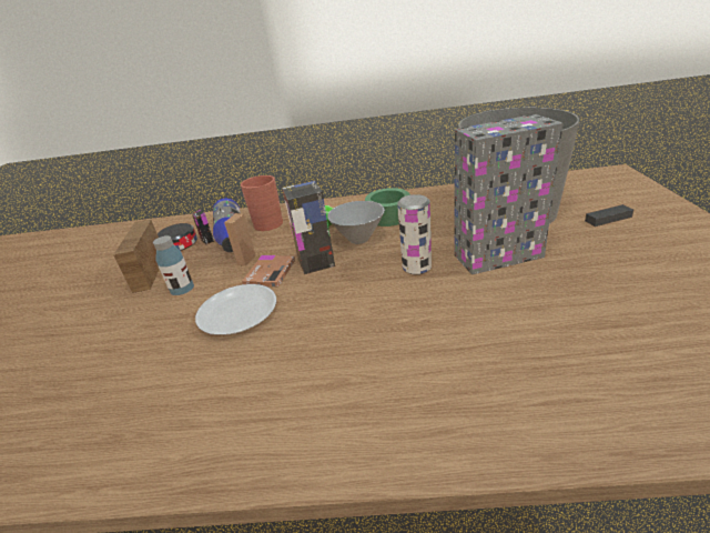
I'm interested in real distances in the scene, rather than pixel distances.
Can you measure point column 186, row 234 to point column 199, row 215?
about 56 mm
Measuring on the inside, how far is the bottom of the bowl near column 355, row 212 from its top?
about 57 mm
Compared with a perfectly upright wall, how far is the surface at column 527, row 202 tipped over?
about 0 deg
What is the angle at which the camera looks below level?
about 32 deg
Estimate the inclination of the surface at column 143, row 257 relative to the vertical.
about 0 deg
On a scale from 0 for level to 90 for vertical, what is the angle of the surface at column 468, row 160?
about 90 deg
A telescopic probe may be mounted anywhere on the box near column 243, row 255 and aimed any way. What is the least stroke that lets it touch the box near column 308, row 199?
about 101 mm
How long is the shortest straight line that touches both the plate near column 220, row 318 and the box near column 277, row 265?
about 13 mm
